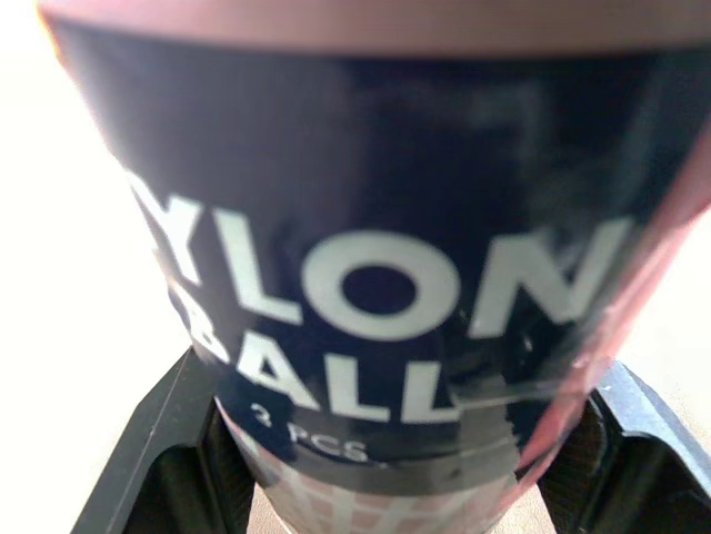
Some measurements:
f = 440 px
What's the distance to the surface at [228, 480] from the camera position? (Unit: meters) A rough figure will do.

0.07 meters

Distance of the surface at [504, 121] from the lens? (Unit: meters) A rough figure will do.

0.03 meters

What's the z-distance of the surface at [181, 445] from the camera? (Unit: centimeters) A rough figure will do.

6 centimeters

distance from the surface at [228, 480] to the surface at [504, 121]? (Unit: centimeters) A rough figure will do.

6 centimeters

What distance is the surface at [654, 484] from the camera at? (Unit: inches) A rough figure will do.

2 inches

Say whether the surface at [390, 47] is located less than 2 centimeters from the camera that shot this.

No

